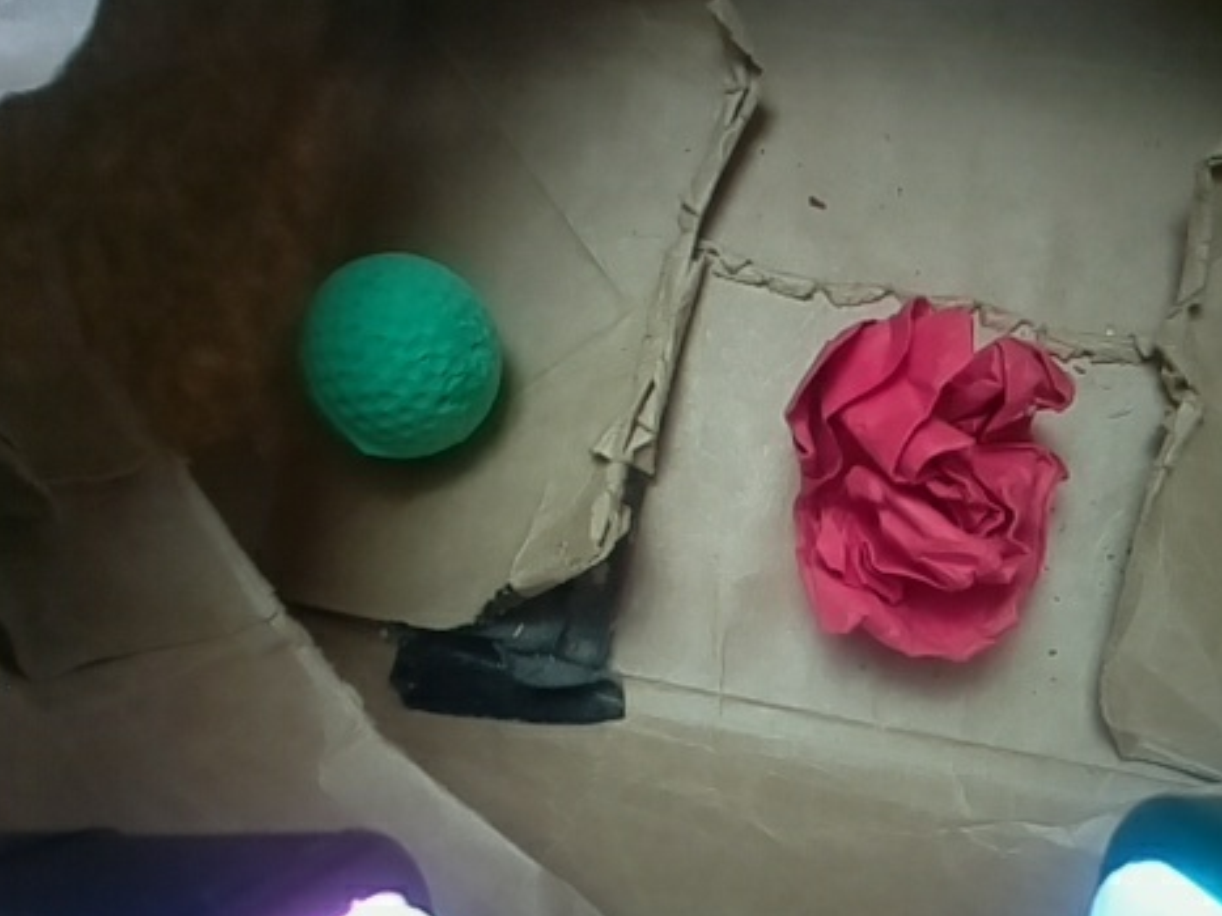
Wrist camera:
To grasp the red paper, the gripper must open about 4.9 centimeters.
